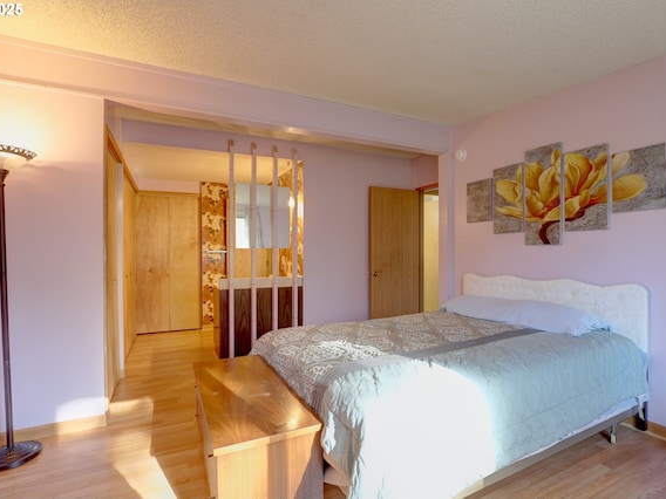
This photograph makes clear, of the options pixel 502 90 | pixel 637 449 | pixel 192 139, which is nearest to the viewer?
pixel 637 449

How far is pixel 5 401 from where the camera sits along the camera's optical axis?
2299 mm

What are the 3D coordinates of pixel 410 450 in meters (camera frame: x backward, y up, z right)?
(-1.38, -0.78, 0.30)

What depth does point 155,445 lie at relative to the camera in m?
2.29

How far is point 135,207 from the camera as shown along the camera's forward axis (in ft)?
17.0

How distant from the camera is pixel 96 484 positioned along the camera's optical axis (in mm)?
1925

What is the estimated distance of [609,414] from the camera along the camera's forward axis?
2118 mm

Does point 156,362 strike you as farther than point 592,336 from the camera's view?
Yes

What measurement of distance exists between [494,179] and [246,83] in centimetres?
242

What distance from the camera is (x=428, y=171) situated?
15.8 feet

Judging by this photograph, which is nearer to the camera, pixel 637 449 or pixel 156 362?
pixel 637 449

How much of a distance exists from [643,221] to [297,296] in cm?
323

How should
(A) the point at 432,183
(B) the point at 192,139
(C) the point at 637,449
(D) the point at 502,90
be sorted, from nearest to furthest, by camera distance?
(C) the point at 637,449
(D) the point at 502,90
(B) the point at 192,139
(A) the point at 432,183

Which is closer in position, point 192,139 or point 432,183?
point 192,139

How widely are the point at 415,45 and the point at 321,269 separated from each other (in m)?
2.73

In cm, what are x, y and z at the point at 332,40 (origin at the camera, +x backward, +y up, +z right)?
(-228, 133, 0)

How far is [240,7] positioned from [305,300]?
3040mm

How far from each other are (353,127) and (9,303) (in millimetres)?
2926

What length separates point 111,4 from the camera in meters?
1.98

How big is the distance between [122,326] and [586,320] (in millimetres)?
4082

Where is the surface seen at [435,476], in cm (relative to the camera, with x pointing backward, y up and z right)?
(-142, -91, 41)

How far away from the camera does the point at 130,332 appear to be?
15.0 ft

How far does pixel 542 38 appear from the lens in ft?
7.21
